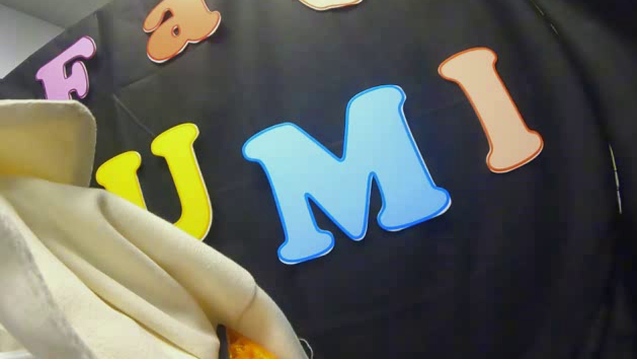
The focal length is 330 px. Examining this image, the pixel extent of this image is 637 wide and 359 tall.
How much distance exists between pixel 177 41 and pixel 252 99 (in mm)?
292

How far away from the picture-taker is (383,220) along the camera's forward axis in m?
0.64

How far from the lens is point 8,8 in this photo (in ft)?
3.48

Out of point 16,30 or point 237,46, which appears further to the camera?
point 16,30

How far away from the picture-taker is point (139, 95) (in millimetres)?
697

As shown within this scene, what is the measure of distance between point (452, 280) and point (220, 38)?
0.82m

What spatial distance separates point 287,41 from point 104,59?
52.0cm

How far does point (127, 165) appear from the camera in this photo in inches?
26.78

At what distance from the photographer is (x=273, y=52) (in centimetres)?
68.9

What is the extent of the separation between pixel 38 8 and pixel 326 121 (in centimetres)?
214.5

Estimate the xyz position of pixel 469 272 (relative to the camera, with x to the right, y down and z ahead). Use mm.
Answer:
(344, 213, 628)

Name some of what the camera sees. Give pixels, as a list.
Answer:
- shirt (89, 294)

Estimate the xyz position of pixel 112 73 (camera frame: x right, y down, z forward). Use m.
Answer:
(-0.532, -0.341, 0.705)

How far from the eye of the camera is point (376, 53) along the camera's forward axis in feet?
2.22

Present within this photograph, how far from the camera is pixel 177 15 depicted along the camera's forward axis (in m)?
0.71

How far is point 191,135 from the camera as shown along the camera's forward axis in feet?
2.23

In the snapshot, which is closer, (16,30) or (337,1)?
(337,1)
